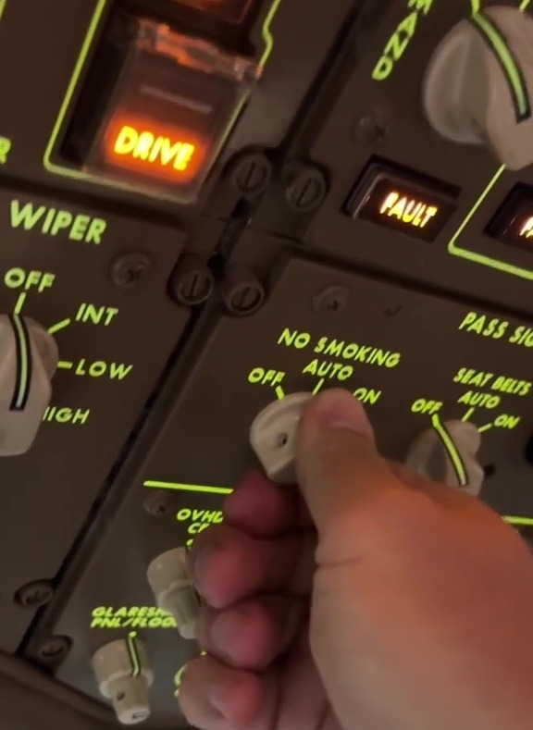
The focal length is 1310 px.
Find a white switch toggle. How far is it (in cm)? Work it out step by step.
Pixel: (278, 437)
Endpoints: (272, 480), (288, 395)
Apparent size = √((288 - 272)² + (480 - 395)²) = 86 px
True size ≈ 2.2 cm
Distance from the camera = focal length × true size / apparent size = 1310 × 2.2 / 86 = 33.5 cm
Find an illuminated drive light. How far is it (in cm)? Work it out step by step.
Pixel: (156, 110)
Endpoints: (95, 177), (216, 45)
Apparent size = √((216 - 95)² + (177 - 45)²) = 179 px
True size ≈ 3.7 cm
Distance from the camera = focal length × true size / apparent size = 1310 × 3.7 / 179 = 27.1 cm
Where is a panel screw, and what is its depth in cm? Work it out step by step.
Pixel: (241, 290)
Endpoints: (234, 265), (248, 315)
Apparent size = √((248 - 234)² + (315 - 265)²) = 52 px
True size ≈ 1.2 cm
Distance from the camera = focal length × true size / apparent size = 1310 × 1.2 / 52 = 30.2 cm
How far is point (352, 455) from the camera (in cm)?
31.3
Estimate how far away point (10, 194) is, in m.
0.275
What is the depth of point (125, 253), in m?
0.293
